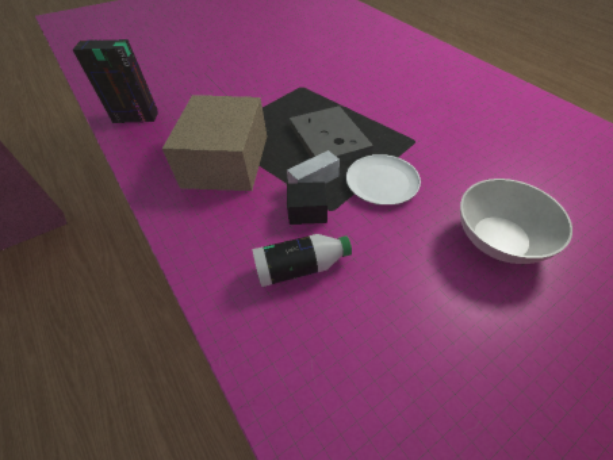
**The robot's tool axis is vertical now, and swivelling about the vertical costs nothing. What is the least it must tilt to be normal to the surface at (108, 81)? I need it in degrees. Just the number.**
90

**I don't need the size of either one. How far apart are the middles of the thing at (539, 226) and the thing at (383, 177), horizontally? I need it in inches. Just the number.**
9

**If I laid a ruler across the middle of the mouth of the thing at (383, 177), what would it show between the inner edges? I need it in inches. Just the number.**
5

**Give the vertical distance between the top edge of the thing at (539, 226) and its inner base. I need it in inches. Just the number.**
2

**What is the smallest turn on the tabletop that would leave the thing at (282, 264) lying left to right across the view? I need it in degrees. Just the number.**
15

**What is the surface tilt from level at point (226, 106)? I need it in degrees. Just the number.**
0

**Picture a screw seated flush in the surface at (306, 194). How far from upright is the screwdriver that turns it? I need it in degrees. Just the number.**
0

